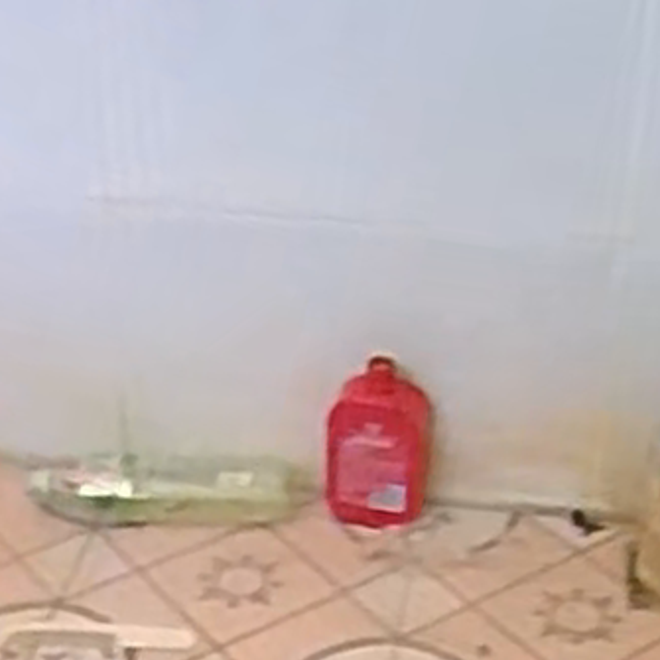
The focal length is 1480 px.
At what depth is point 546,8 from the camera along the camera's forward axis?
1.128 meters

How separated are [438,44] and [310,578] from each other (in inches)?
18.38

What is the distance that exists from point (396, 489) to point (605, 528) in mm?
199

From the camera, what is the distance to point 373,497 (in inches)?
51.48

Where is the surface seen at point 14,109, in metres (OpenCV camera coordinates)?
(-0.280, -0.195, 1.350)

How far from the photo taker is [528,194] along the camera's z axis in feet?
4.374

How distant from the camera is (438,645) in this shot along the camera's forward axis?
1198 mm

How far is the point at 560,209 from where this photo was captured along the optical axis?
4.371ft

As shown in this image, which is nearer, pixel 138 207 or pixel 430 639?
pixel 430 639

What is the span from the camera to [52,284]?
4.636 ft

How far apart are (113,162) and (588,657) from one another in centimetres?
60.3

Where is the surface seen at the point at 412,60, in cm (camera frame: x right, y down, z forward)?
(6.9, -22.4, 125.3)

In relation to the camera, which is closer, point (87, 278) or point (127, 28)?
point (127, 28)

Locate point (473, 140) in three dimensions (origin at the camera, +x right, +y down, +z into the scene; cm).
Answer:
(12.6, -16.5, 131.2)

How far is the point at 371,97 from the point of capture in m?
1.299

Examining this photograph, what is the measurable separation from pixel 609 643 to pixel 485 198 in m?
0.413

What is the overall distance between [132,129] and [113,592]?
0.410 m

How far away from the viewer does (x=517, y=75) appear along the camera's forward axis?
1224mm

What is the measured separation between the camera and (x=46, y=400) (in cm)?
144.1

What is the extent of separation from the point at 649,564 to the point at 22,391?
0.619 meters
